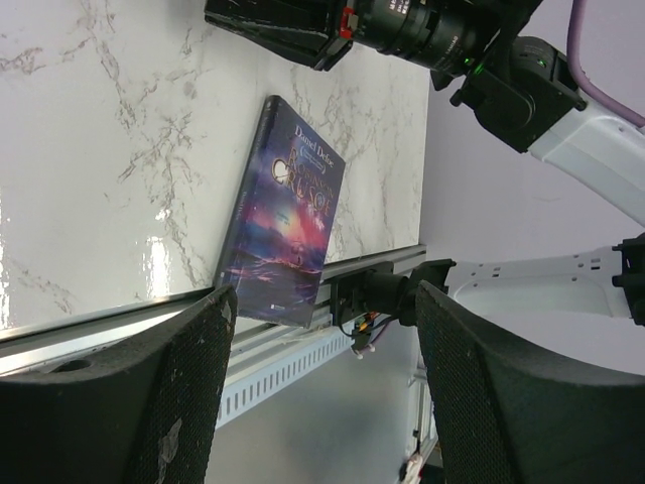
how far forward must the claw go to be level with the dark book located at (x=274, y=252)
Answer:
About 167 mm.
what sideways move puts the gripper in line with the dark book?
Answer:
Left by 52 mm.
